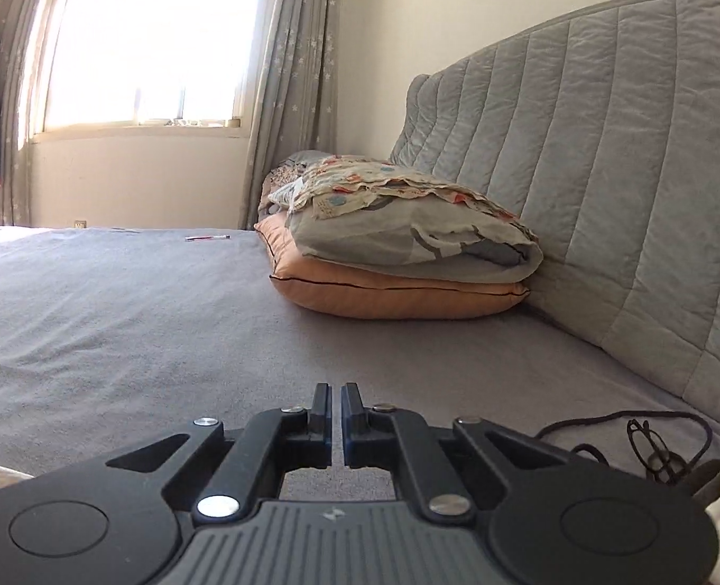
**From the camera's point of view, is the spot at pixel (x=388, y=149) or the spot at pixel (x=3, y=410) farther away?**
The spot at pixel (x=388, y=149) is farther.

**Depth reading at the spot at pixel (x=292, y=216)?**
That's 537 millimeters.

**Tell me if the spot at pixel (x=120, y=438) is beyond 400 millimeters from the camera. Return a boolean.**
False

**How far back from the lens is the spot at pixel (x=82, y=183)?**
I'd estimate 1896 millimeters.

